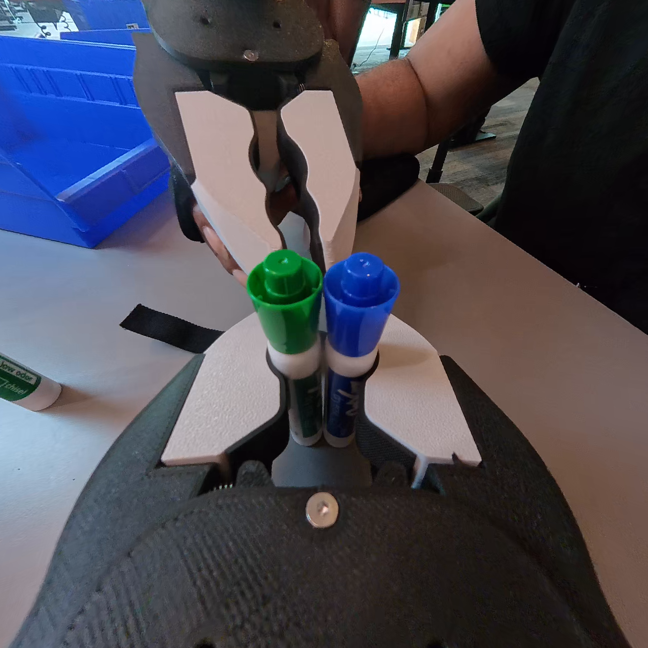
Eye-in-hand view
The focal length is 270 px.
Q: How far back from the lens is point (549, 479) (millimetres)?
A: Point (549, 479) sits about 59 mm away.
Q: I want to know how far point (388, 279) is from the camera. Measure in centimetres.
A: Approximately 6.6 cm.
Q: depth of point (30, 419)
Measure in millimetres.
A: Roughly 157 mm from the viewpoint.
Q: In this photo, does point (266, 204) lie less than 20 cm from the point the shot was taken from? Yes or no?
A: Yes
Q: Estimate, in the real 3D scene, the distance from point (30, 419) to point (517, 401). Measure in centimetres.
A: About 29.1 cm.
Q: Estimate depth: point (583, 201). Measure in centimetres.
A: 21.6 cm.
